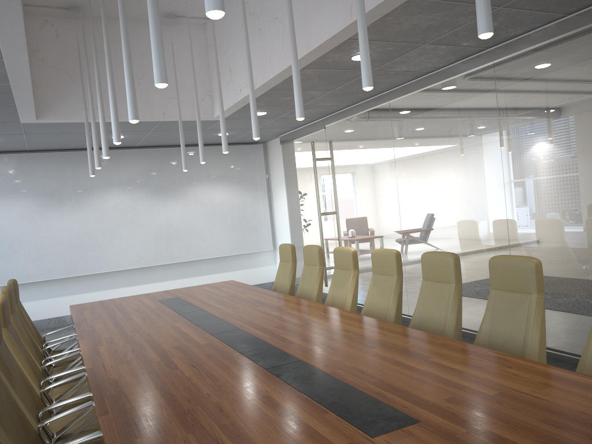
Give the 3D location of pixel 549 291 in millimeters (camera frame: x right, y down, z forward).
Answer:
(2726, 749, 5512)

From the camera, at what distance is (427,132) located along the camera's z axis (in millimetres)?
6994

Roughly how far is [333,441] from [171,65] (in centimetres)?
712

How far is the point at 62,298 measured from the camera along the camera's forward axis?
33.6 feet

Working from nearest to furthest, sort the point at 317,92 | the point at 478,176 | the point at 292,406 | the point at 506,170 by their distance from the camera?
the point at 292,406, the point at 506,170, the point at 478,176, the point at 317,92

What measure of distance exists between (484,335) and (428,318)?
0.66 metres

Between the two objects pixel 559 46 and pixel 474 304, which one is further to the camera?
pixel 474 304

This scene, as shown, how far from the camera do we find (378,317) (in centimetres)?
511

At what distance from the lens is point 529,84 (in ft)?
18.0

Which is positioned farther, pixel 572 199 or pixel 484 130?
pixel 484 130

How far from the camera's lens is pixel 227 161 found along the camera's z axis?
11574 millimetres

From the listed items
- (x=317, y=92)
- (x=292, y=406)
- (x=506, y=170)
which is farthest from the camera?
(x=317, y=92)

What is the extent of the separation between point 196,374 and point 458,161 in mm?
4556

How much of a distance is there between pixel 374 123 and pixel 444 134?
161cm

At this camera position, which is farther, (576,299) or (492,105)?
(492,105)

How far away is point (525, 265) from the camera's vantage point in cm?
361

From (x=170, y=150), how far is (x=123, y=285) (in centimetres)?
304

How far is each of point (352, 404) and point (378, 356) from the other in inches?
30.9

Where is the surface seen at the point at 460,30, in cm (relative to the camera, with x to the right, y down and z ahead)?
(164, -191, 511)

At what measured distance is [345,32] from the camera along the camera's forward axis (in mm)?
4775

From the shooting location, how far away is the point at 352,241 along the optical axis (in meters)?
9.00

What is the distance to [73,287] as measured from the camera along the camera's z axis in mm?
10340

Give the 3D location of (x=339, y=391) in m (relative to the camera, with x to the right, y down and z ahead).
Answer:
(0.23, 0.92, 2.78)
